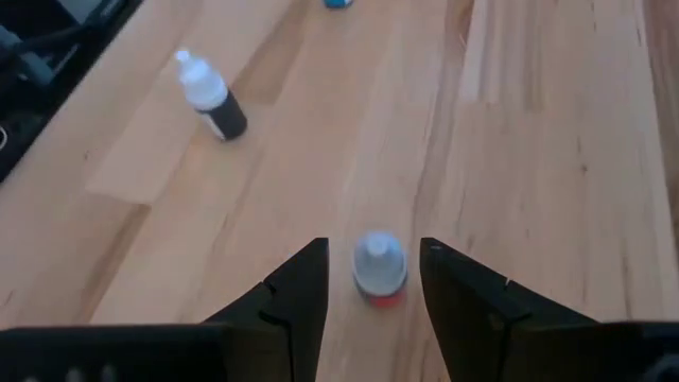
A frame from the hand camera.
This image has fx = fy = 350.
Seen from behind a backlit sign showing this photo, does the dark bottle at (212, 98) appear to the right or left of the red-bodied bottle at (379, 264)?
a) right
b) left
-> a
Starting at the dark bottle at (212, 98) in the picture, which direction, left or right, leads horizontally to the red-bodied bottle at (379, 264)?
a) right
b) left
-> a
